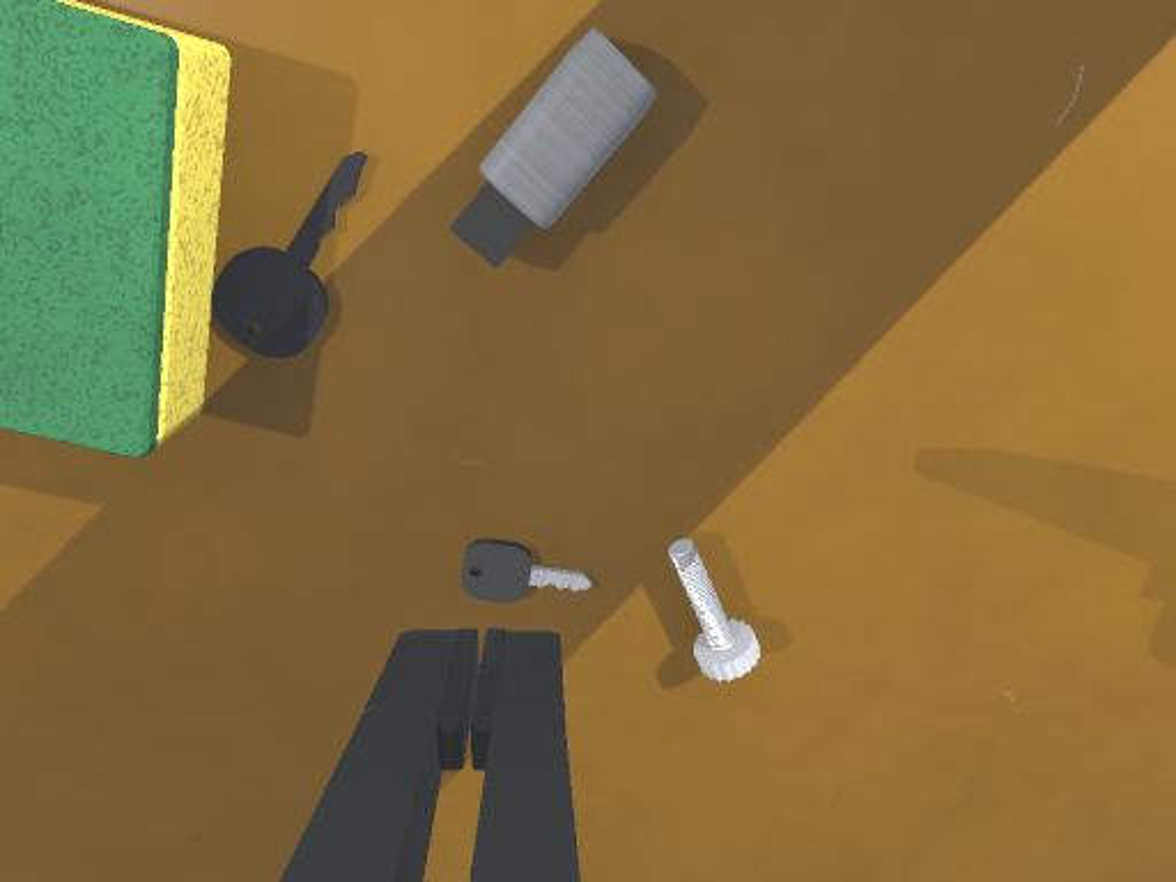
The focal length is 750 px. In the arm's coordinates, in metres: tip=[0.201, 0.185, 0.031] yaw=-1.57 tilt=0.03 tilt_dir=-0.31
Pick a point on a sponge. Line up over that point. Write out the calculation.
Sponge: pixel (106, 223)
Going straight down, the gripper lands at: (528, 356)
Error right in the image ≈ -0.084 m
Error up in the image ≈ 0.037 m
Image right, in the arm's axes = (cos(yaw), sin(yaw)) = (cos(-1.57), sin(-1.57)) = (0.001, -1.000)
Image up, in the arm's axes = (-sin(yaw), cos(yaw)) = (1.000, 0.001)
Move = error right * image right + error up * image up = -0.084 * (0.001, -1.000) + 0.037 * (1.000, 0.001) = (0.037, 0.084) m
New position = tip + move = (0.201, 0.185) + (0.037, 0.084) = (0.238, 0.269) m
Distance to move = sqrt(0.037^2 + 0.084^2) = 0.092 m
Lined up before moving (within 0.02 m)? 0.092 >= 0.02, so no
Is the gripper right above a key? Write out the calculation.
Key: pixel (283, 279)
Going straight down, the gripper lands at: (528, 356)
Error right in the image ≈ -0.060 m
Error up in the image ≈ 0.021 m
Image right, in the arm's axes = (cos(yaw), sin(yaw)) = (cos(-1.57), sin(-1.57)) = (0.001, -1.000)
Image up, in the arm's axes = (-sin(yaw), cos(yaw)) = (1.000, 0.001)
Move = error right * image right + error up * image up = -0.060 * (0.001, -1.000) + 0.021 * (1.000, 0.001) = (0.021, 0.060) m
New position = tip + move = (0.201, 0.185) + (0.021, 0.060) = (0.222, 0.245) m
Distance to move = sqrt(0.021^2 + 0.060^2) = 0.064 m
Lined up (within 0.02 m)? 0.064 >= 0.02, so no
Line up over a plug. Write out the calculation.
Plug: pixel (554, 145)
Going straight down, the gripper lands at: (528, 356)
Error right in the image ≈ 0.007 m
Error up in the image ≈ 0.053 m
Image right, in the arm's axes = (cos(yaw), sin(yaw)) = (cos(-1.57), sin(-1.57)) = (0.001, -1.000)
Image up, in the arm's axes = (-sin(yaw), cos(yaw)) = (1.000, 0.001)
Move = error right * image right + error up * image up = 0.007 * (0.001, -1.000) + 0.053 * (1.000, 0.001) = (0.053, -0.007) m
New position = tip + move = (0.201, 0.185) + (0.053, -0.007) = (0.254, 0.178) m
Distance to move = sqrt(0.053^2 + (-0.007)^2) = 0.053 m
Lined up before moving (within 0.02 m)? 0.053 >= 0.02, so no
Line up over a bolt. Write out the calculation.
Bolt: pixel (720, 639)
Going straight down, the gripper lands at: (528, 356)
Error right in the image ≈ 0.057 m
Error up in the image ≈ -0.082 m
Image right, in the arm's axes = (cos(yaw), sin(yaw)) = (cos(-1.57), sin(-1.57)) = (0.001, -1.000)
Image up, in the arm's axes = (-sin(yaw), cos(yaw)) = (1.000, 0.001)
Move = error right * image right + error up * image up = 0.057 * (0.001, -1.000) + (-0.082) * (1.000, 0.001) = (-0.082, -0.057) m
New position = tip + move = (0.201, 0.185) + (-0.082, -0.057) = (0.119, 0.128) m
Distance to move = sqrt((-0.082)^2 + (-0.057)^2) = 0.100 m
Lined up before moving (within 0.02 m)? 0.100 >= 0.02, so no
